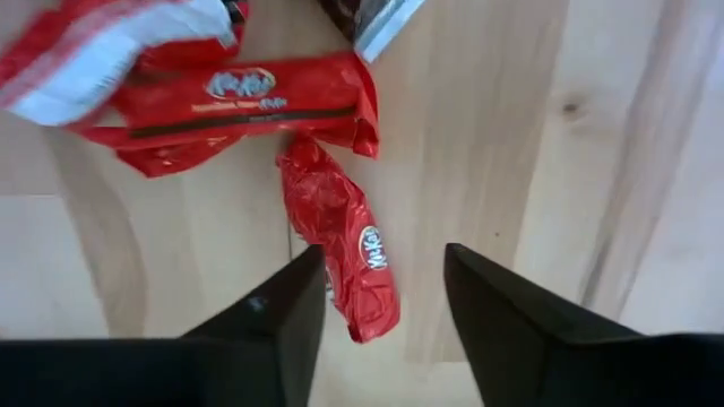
Query: Distance between the flat red bar at (244, 96) and point (40, 145) please
Report lengths in m. Digits only.
Result: 0.085
Query: Where along the depth axis is the flat red bar at (244, 96), counting from the camera, in m? Digits only.
Result: 0.104
Query: quick q: the crumpled red candy at (338, 244) farther from cam than point (182, 244)? True or false?
Result: false
Query: I want to know how far point (40, 145) is from the camera. Report lengths in m. Digits only.
Result: 0.130
Query: Camera-wise, point (165, 44) or point (120, 279), which is closer?
Result: point (165, 44)
Query: what is distance of point (341, 121) to the camera
Report lengths in m. Digits only.
Result: 0.112
Query: Between point (503, 89) and the crumpled red candy at (338, 244), how far is it, in m? Digits only.
Result: 0.078
